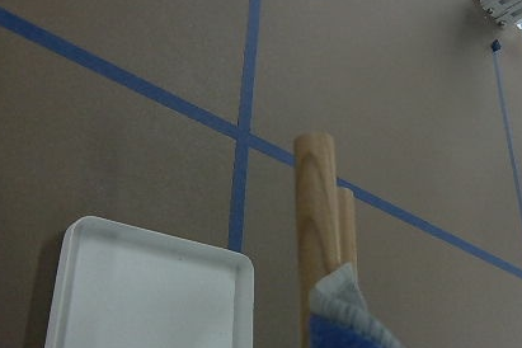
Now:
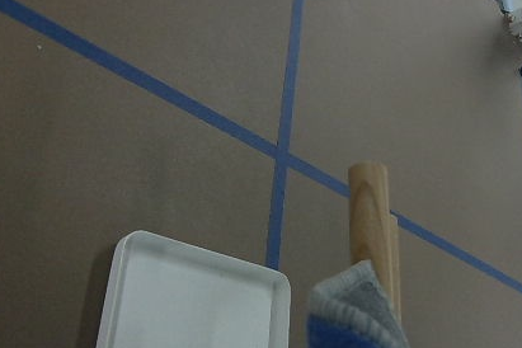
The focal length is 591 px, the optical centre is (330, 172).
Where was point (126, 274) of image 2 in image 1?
[77, 261]
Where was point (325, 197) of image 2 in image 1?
[290, 177]
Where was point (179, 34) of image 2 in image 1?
[129, 14]
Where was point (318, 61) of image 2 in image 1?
[279, 39]
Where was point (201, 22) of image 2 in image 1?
[152, 1]
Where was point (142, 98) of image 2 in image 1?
[90, 80]
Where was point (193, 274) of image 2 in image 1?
[150, 259]
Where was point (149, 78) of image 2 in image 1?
[97, 59]
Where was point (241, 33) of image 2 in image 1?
[196, 12]
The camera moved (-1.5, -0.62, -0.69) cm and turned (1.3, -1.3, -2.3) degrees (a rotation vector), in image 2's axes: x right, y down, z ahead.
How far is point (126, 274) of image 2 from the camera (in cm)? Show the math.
In image 1: (77, 261)
Lens distortion: small
With the camera's turn undone = (77, 261) rotated by (-1.3, 1.3, 2.3) degrees = (88, 264)
Disparity in x = 88 - 126 = -38 px
Pixels from centre = 88 - 330 = -242 px
Depth = (focal length * move right - pixels from centre * move ahead) / disparity = (591 * (-1.5) - (-242) * (-0.69)) / (-38) = (-886.5 - 166.98) / (-38) = -1053.48 / (-38) = 27.7 cm
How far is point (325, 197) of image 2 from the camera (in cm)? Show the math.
In image 1: (290, 177)
Lens distortion: small
With the camera's turn undone = (290, 177) rotated by (-1.3, 1.3, 2.3) degrees = (303, 189)
Disparity in x = 303 - 325 = -22 px
Pixels from centre = 303 - 330 = -27 px
Depth = (focal length * move right - pixels from centre * move ahead) / disparity = (591 * (-1.5) - (-27) * (-0.69)) / (-22) = (-886.5 - 18.63) / (-22) = -905.13 / (-22) = 41.1 cm
